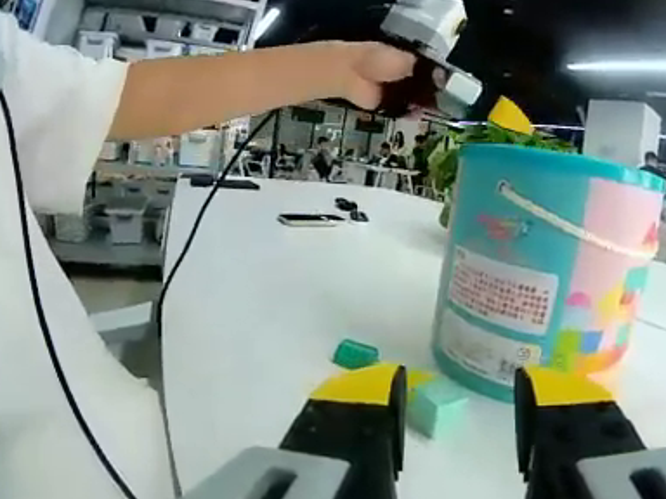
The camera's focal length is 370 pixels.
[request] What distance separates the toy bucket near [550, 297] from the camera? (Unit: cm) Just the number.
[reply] 22.3
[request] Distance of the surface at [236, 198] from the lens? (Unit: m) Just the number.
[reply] 1.125
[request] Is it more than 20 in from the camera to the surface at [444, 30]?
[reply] no
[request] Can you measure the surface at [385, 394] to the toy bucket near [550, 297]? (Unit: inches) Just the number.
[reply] 7.4
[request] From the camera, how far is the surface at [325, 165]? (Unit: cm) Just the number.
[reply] 650.7
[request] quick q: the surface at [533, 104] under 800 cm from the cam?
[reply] yes
